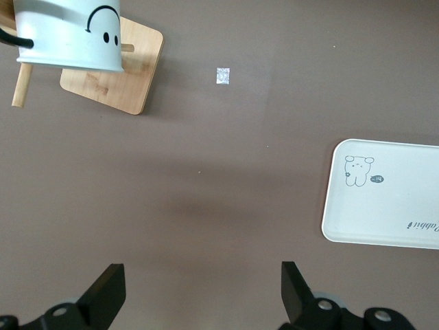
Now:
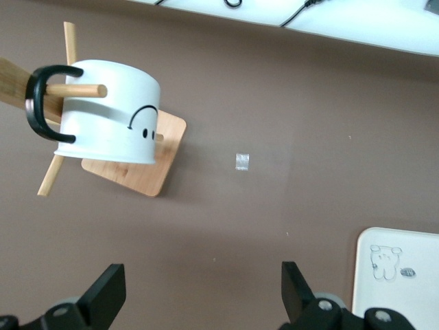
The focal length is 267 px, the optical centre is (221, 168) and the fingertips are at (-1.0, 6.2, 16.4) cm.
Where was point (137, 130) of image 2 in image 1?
[97, 33]
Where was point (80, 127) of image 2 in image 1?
[36, 30]
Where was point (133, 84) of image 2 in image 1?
out of view
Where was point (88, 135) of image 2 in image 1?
[46, 38]
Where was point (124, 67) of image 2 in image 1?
out of view
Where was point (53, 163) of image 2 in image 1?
[21, 74]
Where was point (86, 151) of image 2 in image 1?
[47, 56]
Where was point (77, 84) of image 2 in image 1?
out of view
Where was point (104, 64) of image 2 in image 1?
out of view
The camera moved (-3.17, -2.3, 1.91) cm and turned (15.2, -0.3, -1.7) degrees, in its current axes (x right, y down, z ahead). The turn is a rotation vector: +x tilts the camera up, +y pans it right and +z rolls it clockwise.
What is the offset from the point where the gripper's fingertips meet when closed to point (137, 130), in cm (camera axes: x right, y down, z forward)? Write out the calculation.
In image 1: (97, 33)
Lens distortion: small
Without the rotation = (97, 33) rotated by (-15.2, 0.3, 1.7) degrees = (112, 110)
Disparity in x = 112 - 137 = -25 px
Pixels from centre = 112 - 221 = -109 px
Depth = (focal length · move right - pixels from centre · move ahead) / disparity = (267 · (-3.17) - (-109) · 1.91) / (-25) = (-846.39 - (-208.19)) / (-25) = -638.2 / (-25) = 25.5 cm
Right of the camera = (x - centre x) · depth / focal length = (137 - 221) · 25.5 / 267 = -8.0 cm
Down from the camera = (y - centre y) · depth / focal length = (130 - 168) · 25.5 / 267 = -3.6 cm
From the fingertips = (right, down, depth) - fingertips = (-8.0, -3.6, 25.5) - (-1.0, 6.2, 16.4) = (-7.0, -9.8, 9.1) cm
Between the fingers? no
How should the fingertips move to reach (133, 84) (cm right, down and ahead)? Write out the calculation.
In image 1: out of view, so can't triangulate
Depth ≈ 24.2 cm
Right of the camera = (x - centre x) · depth / focal length = (133 - 221) · 24.2 / 267 = -8.0 cm
Down from the camera = (y - centre y) · depth / focal length = (84 - 168) · 24.2 / 267 = -7.6 cm
From the fingertips = (right, down, depth) - fingertips = (-8.0, -7.6, 24.2) - (-1.0, 6.2, 16.4) = (-7.0, -13.8, 7.8) cm
Between the fingers? no
